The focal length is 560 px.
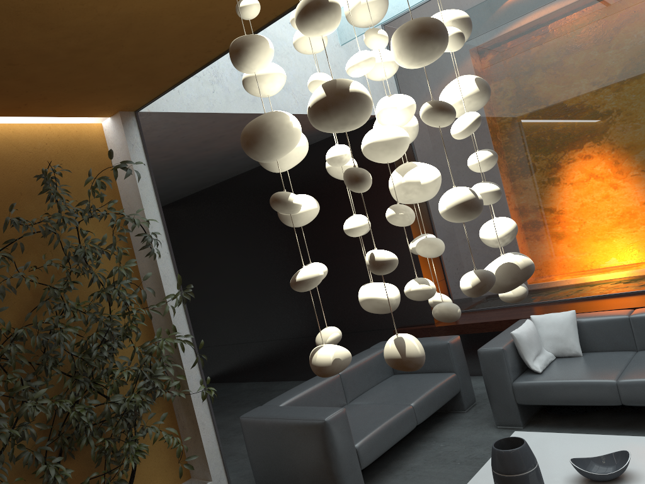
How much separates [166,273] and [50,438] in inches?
47.9

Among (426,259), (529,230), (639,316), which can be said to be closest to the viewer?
(639,316)

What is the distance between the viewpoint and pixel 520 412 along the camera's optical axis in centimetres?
437

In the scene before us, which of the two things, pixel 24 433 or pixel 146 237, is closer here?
pixel 24 433

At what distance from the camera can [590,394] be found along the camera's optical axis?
3.96 metres

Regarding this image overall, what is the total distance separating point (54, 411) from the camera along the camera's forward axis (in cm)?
339

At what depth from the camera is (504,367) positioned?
435 cm

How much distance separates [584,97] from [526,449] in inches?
143

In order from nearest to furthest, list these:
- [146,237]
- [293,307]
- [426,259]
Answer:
[146,237] < [426,259] < [293,307]

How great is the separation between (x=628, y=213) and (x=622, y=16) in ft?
5.82

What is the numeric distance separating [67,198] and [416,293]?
3.02 meters

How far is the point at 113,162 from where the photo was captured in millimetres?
3960

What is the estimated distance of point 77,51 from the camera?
2738 millimetres

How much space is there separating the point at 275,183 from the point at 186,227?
2.17 meters

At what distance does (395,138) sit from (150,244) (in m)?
2.67

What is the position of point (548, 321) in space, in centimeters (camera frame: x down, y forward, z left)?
(66, 466, -189)

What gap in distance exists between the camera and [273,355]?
26.3 ft

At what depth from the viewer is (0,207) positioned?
3373 mm

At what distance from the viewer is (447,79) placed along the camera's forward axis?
20.2ft

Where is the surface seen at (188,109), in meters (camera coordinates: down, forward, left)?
(-1.00, 4.24, 1.02)

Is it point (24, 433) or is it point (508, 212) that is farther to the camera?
point (508, 212)

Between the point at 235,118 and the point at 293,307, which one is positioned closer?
the point at 235,118

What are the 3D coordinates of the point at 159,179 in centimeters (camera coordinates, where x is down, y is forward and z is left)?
(-75, 673, 196)
